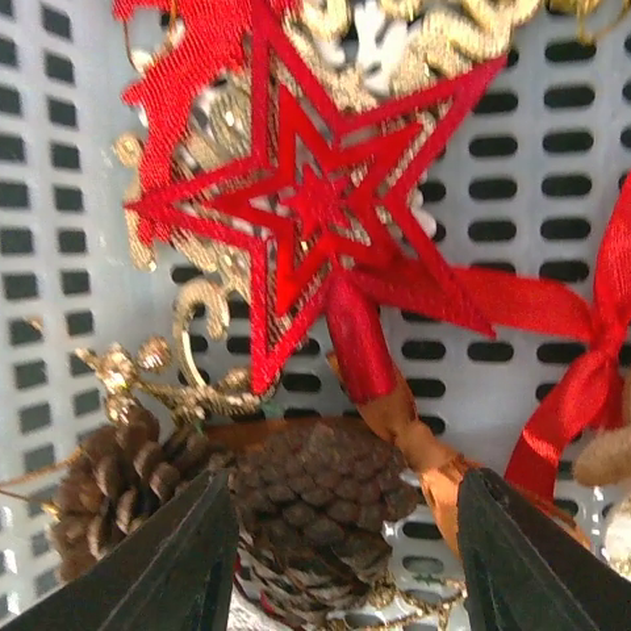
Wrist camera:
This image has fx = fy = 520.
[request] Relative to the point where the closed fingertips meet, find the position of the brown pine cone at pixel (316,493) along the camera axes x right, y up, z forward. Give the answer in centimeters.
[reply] [-0.6, -0.3, 1.0]
